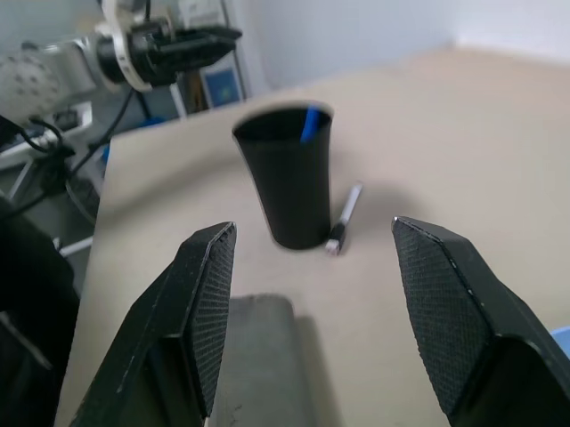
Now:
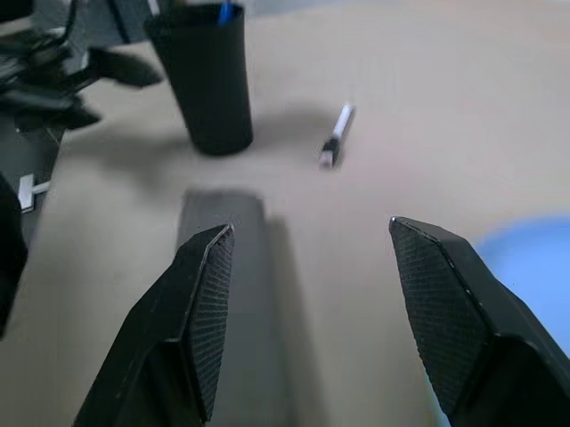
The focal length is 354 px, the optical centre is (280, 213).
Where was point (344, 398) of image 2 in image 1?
out of view
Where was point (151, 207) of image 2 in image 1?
hidden
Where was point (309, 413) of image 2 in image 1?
out of view
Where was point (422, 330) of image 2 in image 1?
on the gripper
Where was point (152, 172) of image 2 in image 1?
hidden
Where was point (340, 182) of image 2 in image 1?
[350, 271]
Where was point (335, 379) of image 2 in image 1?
out of view
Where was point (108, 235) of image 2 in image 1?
hidden
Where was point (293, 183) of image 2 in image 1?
[303, 274]
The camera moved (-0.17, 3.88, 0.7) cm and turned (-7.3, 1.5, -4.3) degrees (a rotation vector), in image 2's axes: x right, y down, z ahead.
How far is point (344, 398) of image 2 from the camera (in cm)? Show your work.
Match in image 1: out of view, so can't triangulate
Depth by eye ≈ 16.6 cm
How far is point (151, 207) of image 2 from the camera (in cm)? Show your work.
Match in image 1: hidden, so can't triangulate
Depth by eye ≈ 28.9 cm
